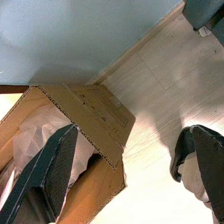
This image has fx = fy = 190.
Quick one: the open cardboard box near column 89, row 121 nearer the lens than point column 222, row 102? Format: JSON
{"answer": true}
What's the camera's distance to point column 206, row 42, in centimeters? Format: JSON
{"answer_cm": 59.0}
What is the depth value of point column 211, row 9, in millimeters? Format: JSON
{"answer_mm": 472}
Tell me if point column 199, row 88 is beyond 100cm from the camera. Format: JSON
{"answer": false}
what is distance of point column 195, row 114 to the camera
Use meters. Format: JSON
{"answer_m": 0.623}
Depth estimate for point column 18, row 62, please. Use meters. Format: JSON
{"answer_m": 0.287}
